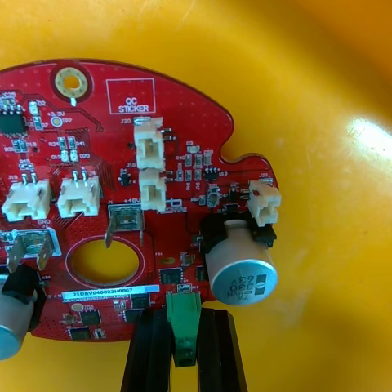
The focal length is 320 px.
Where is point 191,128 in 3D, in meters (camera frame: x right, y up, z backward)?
(-0.001, 0.017, -0.077)

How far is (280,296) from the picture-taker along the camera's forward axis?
0.112m

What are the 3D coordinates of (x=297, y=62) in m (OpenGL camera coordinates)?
(0.025, 0.033, -0.077)

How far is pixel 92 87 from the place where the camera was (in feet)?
0.228

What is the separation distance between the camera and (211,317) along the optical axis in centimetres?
9.9

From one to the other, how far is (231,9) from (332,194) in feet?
0.191

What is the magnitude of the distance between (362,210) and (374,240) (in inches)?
0.51

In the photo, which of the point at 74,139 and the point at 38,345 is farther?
the point at 38,345

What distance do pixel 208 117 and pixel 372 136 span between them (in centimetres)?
4.6

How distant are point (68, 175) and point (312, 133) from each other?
2.54 inches

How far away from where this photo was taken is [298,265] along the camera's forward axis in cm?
10.6

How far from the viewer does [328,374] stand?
0.131 metres

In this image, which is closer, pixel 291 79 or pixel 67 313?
pixel 291 79

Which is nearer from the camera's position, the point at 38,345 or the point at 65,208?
the point at 65,208

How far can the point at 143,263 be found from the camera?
0.098 metres

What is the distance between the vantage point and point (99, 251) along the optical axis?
0.315 feet

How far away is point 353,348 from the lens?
0.413ft
